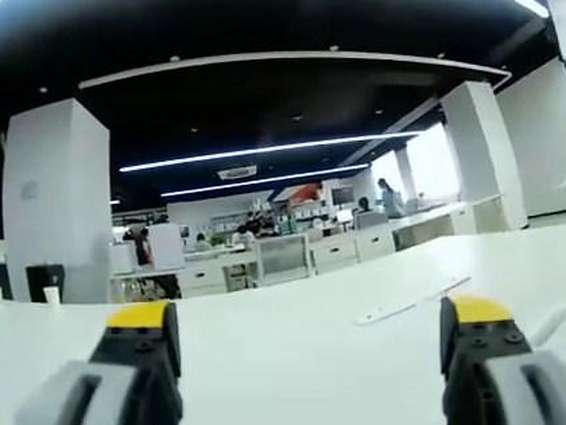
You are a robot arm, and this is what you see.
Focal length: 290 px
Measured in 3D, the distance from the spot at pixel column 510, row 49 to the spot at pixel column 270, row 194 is 201.7 in.
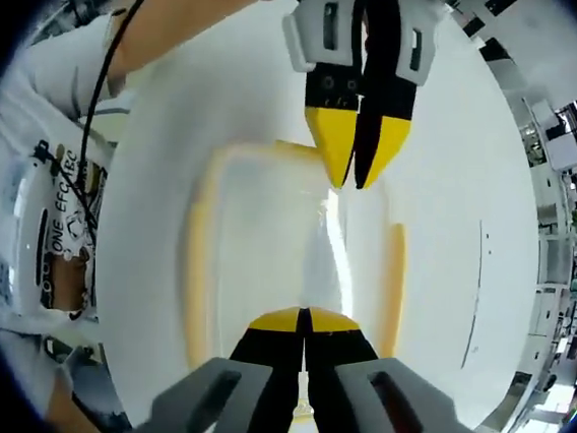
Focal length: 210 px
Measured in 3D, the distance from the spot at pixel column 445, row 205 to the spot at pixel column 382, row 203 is 4.9 in.
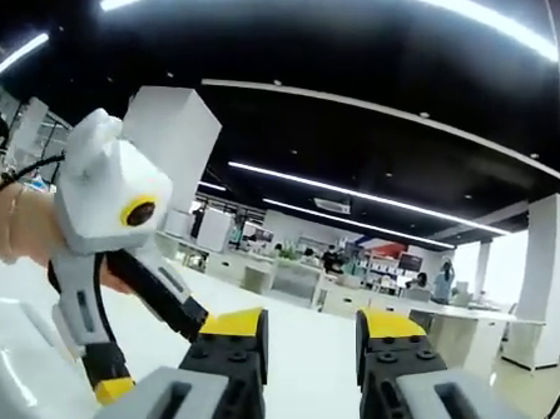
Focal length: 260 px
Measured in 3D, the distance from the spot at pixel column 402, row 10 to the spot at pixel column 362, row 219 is 154.0 in.
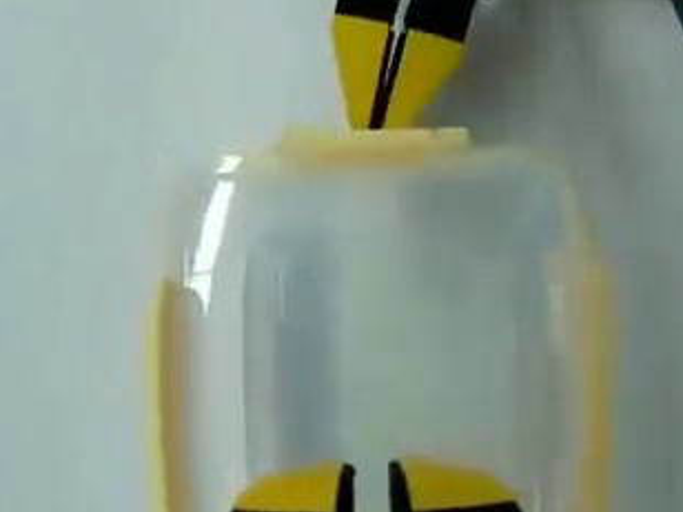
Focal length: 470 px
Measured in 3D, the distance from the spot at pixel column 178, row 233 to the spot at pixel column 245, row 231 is 1.4 in.
